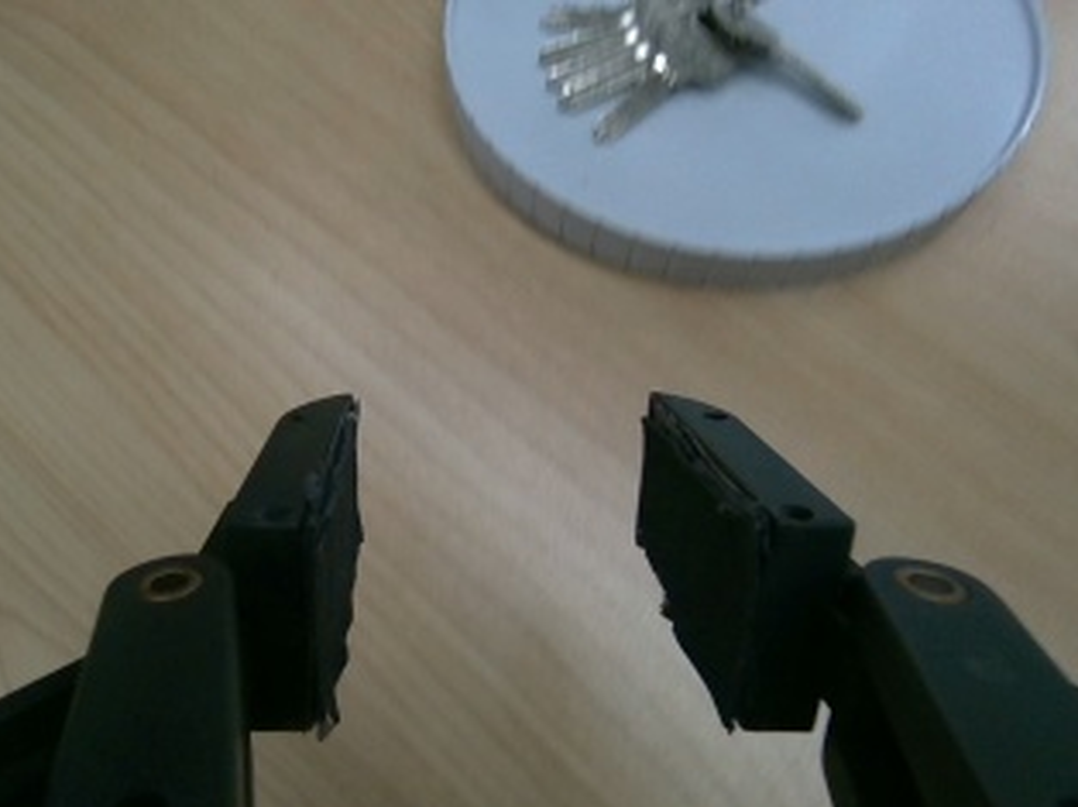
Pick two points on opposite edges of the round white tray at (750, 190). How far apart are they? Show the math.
Real size ≈ 14.9 cm
Edges: (465, 140), (1021, 140)
Size in the image = 1021 − 465 = 556 px
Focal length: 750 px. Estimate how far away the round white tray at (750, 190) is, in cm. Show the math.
Depth = focal length × real size ÷ size in the image = 750 × 14.9 ÷ 556 = 20.1 cm
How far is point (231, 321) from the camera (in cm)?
20.9
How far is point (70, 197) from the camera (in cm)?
23.2
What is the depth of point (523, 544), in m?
0.18
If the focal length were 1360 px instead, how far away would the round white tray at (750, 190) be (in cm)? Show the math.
Depth = focal length × real size ÷ size in the image = 1360 × 14.9 ÷ 556 = 36.4 cm
